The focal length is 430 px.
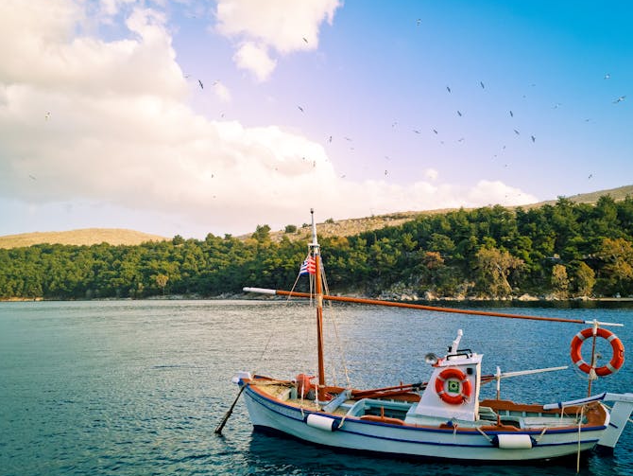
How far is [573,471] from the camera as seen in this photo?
17552 mm

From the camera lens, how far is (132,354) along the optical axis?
47199 mm

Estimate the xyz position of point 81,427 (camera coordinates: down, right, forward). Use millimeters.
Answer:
(10771, -13312, 24223)

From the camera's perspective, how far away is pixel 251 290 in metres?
22.3

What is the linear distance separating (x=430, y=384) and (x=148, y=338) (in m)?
48.8

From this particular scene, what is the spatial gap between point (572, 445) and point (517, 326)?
1999 inches

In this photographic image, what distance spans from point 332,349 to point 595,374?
31.4 m

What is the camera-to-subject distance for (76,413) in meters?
26.9

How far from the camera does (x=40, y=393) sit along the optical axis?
104 ft

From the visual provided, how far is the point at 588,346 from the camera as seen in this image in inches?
1885

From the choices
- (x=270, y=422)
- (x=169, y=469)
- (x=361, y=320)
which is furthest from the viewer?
(x=361, y=320)

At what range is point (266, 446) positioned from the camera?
21.2 m

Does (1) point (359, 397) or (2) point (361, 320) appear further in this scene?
(2) point (361, 320)

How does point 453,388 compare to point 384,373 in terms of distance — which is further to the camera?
point 384,373

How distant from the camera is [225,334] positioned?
61869 millimetres

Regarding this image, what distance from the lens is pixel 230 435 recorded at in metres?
22.6

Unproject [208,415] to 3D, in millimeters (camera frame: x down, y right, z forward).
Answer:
(10645, -6453, 25613)

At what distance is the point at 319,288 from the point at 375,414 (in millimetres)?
7118

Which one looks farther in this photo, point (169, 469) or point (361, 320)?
point (361, 320)

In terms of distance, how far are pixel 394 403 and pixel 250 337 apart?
3879 cm

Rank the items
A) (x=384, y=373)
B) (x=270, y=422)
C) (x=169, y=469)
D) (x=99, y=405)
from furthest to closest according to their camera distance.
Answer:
(x=384, y=373), (x=99, y=405), (x=270, y=422), (x=169, y=469)

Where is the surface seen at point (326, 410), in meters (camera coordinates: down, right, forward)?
(8.39, 0.47, 20.95)

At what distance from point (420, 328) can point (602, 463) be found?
1790 inches
